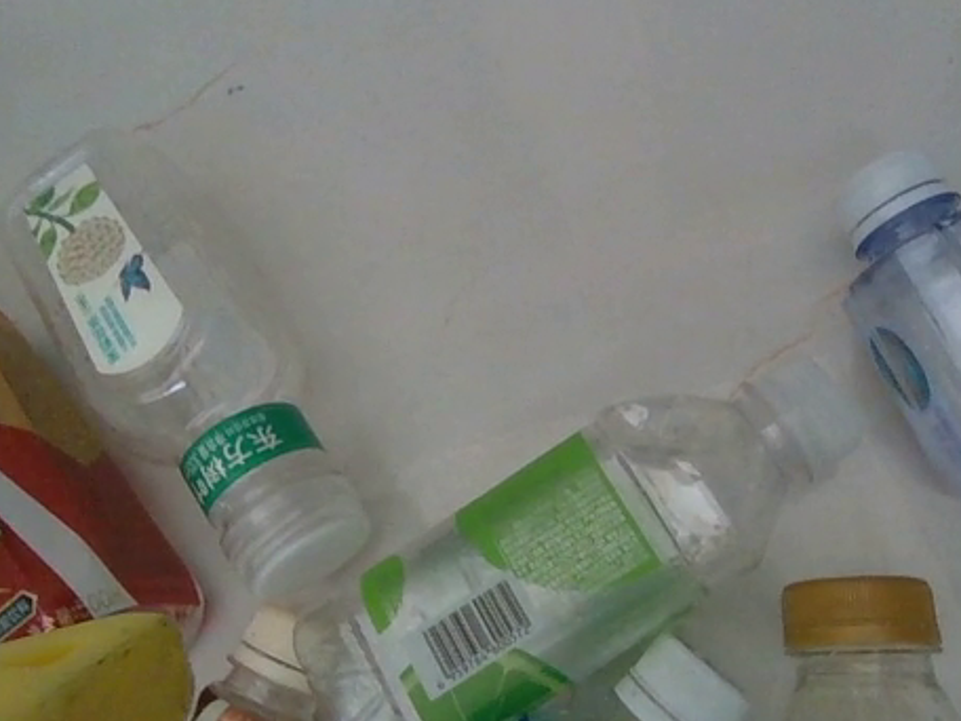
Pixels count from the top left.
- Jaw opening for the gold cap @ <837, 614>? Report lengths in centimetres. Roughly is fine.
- About 2 cm.
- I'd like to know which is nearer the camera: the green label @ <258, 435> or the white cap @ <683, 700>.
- The white cap.
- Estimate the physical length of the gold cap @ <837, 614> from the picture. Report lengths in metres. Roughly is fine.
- About 0.04 m.
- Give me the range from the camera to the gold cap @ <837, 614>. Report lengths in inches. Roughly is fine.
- About 8 in.
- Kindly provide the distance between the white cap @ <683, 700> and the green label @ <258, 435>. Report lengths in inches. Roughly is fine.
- About 6 in.
